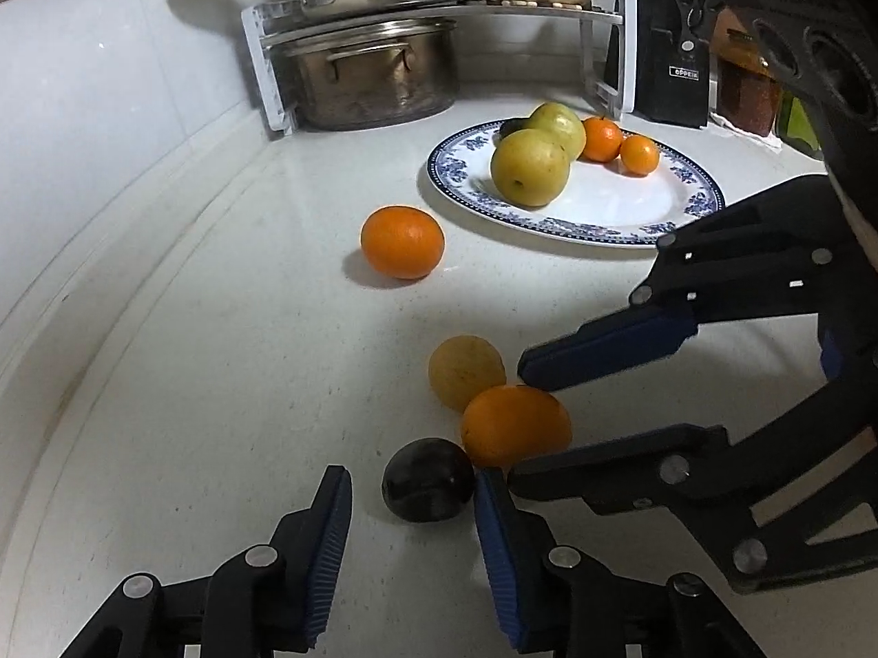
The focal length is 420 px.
(1) What's the grasp width for the orange at pixel <399, 239>? Use millimetres. Leave out the unit.
Solution: 40
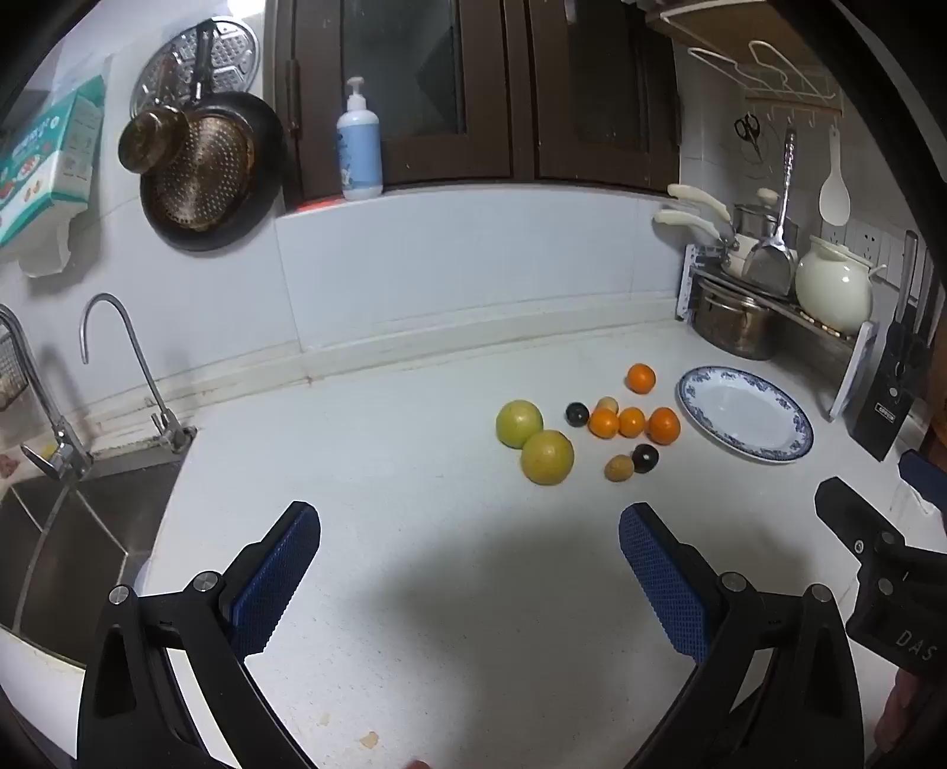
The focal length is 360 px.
(2) What's the grasp width for the yellow-green fruit at pixel <547, 458>? Use millimetres. Leave out the unit.
Solution: 47
